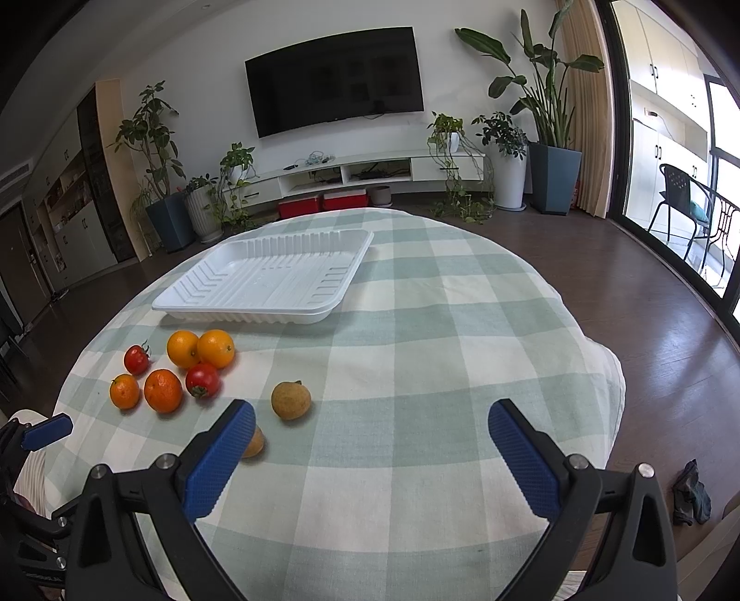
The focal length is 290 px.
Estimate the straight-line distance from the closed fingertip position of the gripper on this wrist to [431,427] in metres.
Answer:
0.065

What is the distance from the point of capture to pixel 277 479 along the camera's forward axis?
0.152m

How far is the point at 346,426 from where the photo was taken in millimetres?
181

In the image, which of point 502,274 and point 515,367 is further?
point 502,274

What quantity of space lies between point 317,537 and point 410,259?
0.318 m

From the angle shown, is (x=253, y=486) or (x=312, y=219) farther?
(x=312, y=219)

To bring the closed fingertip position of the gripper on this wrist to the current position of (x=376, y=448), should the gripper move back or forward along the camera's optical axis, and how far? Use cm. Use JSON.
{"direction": "forward", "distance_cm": 3.6}

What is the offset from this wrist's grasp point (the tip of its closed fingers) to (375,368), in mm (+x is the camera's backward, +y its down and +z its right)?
(-89, 1, 2)

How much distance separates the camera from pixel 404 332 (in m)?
0.247

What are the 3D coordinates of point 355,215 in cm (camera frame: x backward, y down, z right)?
(-53.1, -20.6, -3.1)

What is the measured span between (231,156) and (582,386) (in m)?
2.504

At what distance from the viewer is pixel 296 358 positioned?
9.33 inches

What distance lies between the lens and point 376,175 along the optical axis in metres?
2.004

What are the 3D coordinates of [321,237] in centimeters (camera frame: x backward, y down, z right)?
(-39.9, -12.1, -7.4)

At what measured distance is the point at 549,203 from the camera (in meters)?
1.768

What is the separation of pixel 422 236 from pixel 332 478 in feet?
1.167

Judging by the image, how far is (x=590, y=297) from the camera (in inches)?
41.38

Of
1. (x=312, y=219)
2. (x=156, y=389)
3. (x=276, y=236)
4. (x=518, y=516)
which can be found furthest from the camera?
(x=312, y=219)

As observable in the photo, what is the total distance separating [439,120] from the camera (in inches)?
63.73

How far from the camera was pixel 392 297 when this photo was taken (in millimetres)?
292

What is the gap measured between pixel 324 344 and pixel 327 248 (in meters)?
0.201

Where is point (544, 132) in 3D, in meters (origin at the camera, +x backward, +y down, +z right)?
(-1.443, -1.369, 1.261)

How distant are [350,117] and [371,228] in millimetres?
1946

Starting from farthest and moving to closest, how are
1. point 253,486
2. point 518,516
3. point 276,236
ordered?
point 276,236
point 253,486
point 518,516

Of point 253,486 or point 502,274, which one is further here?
point 502,274

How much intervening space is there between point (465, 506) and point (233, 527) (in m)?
0.139

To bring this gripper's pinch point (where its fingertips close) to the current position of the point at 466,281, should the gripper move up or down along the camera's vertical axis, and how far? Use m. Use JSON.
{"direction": "up", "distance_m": 0.078}
